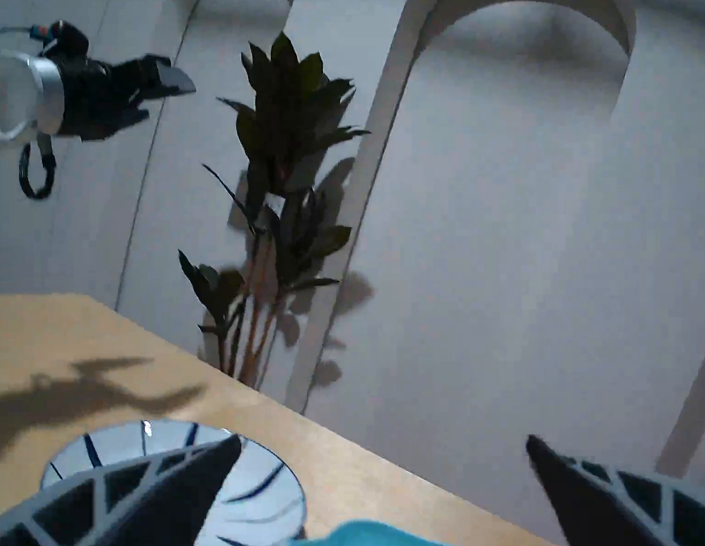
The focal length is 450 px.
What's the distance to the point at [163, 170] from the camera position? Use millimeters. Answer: Around 2332 mm
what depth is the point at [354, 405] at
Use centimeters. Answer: Around 185.4 cm
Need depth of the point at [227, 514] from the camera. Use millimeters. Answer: Around 352 mm
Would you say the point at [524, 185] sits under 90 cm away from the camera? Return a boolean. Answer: False
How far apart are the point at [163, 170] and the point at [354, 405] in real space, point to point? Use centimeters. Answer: Around 154.0 cm
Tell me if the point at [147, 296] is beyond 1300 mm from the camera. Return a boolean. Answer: True
